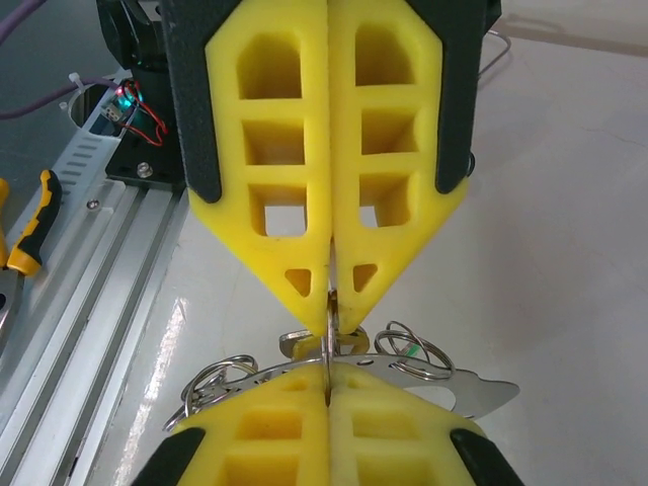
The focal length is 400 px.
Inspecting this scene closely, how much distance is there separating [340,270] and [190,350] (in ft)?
0.75

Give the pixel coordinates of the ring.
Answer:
(329,349)

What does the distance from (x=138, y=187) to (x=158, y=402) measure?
0.19 m

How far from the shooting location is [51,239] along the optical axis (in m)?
0.31

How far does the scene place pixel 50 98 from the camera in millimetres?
383

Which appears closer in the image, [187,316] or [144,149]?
[187,316]

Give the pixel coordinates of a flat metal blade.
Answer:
[476,390]

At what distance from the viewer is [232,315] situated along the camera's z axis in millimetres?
290

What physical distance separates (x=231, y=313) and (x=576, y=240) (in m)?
0.31

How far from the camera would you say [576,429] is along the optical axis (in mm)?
267

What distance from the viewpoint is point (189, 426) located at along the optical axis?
6.4 cm

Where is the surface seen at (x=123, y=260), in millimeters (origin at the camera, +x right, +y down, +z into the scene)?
(-154, 14, 306)

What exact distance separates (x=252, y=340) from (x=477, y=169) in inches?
10.83

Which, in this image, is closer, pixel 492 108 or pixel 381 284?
pixel 381 284

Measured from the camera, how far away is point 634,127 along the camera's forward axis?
461mm

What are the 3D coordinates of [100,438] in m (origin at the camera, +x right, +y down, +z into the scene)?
(-0.134, 0.119, 0.239)

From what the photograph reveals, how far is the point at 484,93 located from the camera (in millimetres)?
471

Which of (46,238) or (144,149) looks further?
(144,149)

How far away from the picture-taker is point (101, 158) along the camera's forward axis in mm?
359
